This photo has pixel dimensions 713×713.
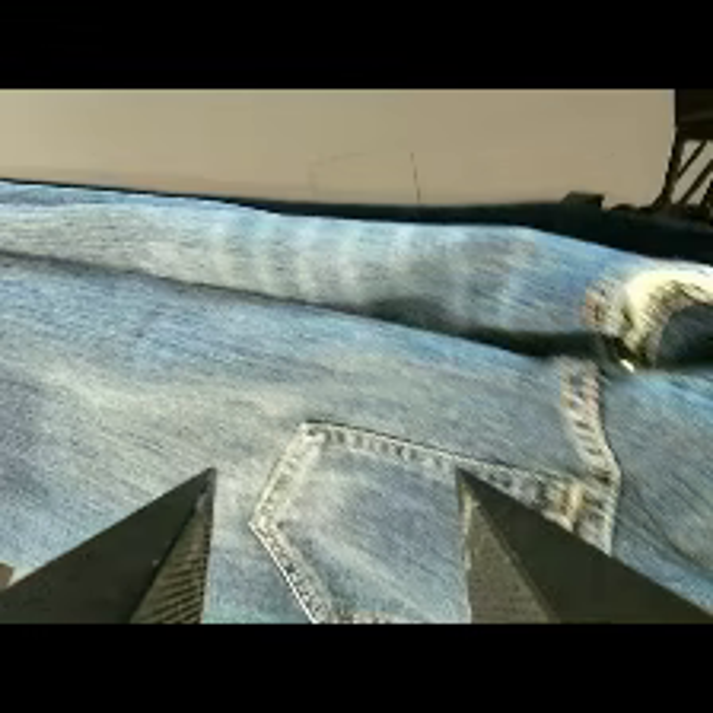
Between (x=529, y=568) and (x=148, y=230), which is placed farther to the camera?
(x=148, y=230)

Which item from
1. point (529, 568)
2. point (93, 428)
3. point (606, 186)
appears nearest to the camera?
point (529, 568)

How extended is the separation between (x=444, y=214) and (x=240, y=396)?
0.127 meters

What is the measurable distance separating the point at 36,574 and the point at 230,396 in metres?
0.243

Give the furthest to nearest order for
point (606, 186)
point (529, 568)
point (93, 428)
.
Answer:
point (93, 428) > point (606, 186) > point (529, 568)

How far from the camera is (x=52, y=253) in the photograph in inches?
15.38

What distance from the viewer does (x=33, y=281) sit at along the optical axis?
0.398m

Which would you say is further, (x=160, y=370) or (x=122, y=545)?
(x=160, y=370)

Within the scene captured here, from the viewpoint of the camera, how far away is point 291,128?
12.87 inches

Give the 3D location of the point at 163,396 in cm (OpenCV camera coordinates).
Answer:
(-7.4, 0.0, 37.3)

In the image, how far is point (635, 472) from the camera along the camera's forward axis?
0.283 metres

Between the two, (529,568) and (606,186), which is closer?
(529,568)

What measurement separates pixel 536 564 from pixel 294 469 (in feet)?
0.755

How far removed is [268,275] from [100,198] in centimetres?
10.1

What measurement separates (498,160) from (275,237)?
0.332 ft

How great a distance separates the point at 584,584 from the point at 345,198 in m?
0.249

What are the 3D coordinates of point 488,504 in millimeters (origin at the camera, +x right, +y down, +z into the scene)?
(35, 21, 142)

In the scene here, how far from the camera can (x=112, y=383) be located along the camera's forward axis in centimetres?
38.5

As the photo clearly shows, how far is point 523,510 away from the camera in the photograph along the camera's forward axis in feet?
0.454

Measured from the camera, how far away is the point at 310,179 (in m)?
0.331

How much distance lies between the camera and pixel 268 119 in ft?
1.082

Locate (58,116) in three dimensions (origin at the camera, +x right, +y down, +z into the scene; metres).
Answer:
(-0.127, -0.142, 0.370)

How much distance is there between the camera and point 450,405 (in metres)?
0.306
